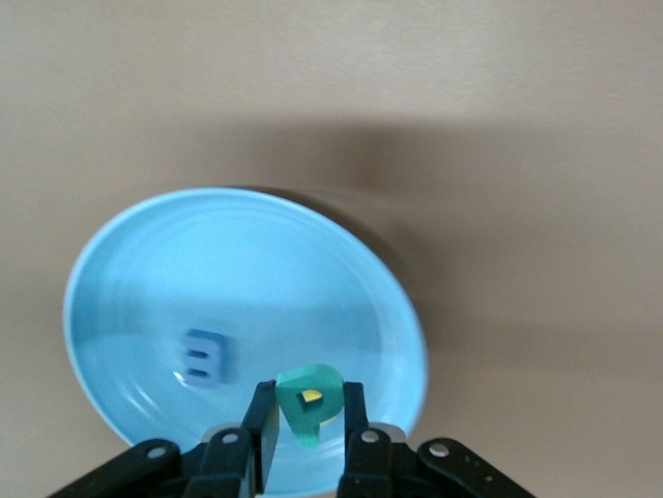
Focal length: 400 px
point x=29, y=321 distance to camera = 25.1 centimetres
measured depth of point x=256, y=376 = 24.0 centimetres
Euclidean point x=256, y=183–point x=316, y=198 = 3.2 centimetres
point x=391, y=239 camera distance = 20.9 centimetres
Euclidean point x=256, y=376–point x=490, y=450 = 15.3 centimetres
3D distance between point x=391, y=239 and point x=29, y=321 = 23.1 centimetres
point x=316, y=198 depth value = 20.5 centimetres
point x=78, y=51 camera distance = 18.9 centimetres
